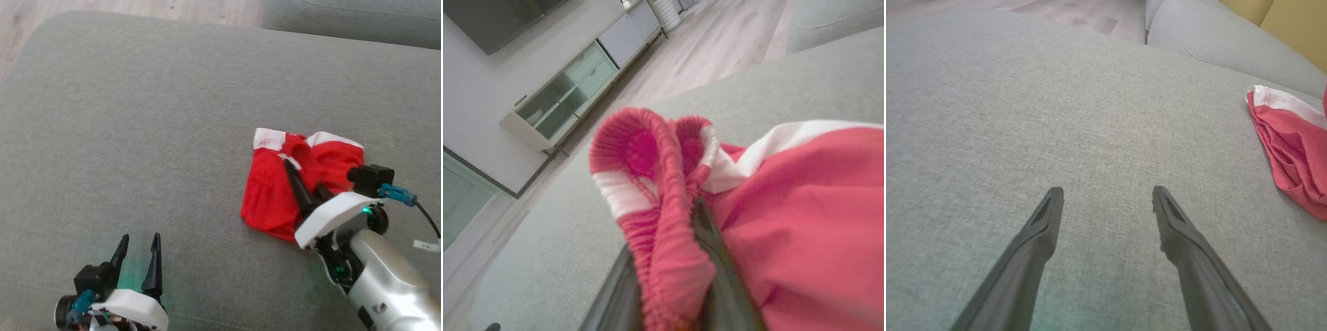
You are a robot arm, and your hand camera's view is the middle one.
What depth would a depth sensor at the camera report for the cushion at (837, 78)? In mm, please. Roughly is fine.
Roughly 187 mm

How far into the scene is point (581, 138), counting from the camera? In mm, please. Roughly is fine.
Roughly 2074 mm

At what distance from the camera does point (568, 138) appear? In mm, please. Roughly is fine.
Roughly 2120 mm

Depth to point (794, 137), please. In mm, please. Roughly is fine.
Roughly 113 mm

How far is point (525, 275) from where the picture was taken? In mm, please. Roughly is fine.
Roughly 297 mm

